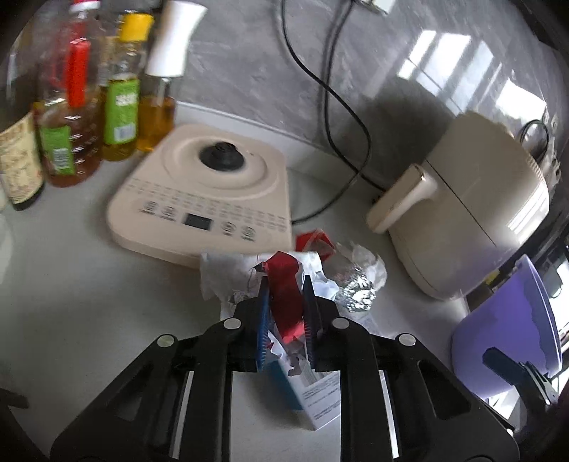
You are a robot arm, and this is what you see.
Q: which of the point at (293, 165) and the beige induction cooker near (210, 192) does the camera see from farther away
Format: JSON
A: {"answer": "point at (293, 165)"}
Q: In this photo, does the foil ball near (356, 284) lie less than 3.5 inches from the point the shot was taken from? Format: JSON
A: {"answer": false}
Q: I'm trying to figure out if the point at (338, 338) or the point at (431, 327) is closer to the camera. Which? Format: JSON
A: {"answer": "point at (338, 338)"}
Q: i need the depth for the point at (396, 185)
[inches] Format: JSON
A: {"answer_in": 10.0}
Q: For this image, determine the depth of the small red packet near (313, 240). [inches] Format: JSON
A: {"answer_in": 8.7}
